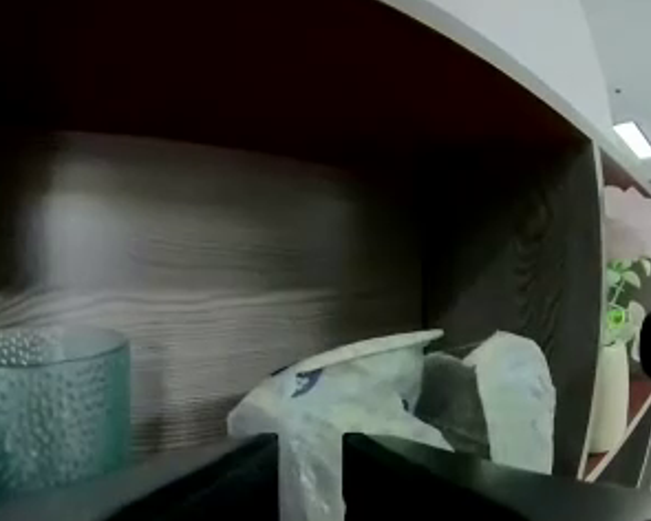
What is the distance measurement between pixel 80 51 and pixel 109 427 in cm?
14.0

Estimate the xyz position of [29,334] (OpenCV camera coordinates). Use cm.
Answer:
(-14.2, 3.5, 12.5)

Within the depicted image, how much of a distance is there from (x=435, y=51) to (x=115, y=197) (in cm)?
16.2

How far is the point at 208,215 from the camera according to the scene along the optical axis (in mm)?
182

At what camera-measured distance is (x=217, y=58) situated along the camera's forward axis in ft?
0.338

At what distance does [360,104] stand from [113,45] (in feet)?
0.325

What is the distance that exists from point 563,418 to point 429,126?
0.589ft

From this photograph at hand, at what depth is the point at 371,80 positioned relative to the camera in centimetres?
12.0

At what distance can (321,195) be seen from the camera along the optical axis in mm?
219

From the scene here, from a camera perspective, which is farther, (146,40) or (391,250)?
(391,250)

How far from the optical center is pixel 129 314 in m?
0.157

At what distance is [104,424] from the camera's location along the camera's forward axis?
10.7 centimetres

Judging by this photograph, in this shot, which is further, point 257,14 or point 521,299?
point 521,299

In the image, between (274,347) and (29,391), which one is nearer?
(29,391)

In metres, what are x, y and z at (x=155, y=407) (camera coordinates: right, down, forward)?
(-0.093, 0.081, 0.160)

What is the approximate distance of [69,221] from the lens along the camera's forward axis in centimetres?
14.4

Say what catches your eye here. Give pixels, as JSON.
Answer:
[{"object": "teal dimpled glass tumbler", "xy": [31, 409]}]

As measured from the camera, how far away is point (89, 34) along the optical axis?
7.9 centimetres
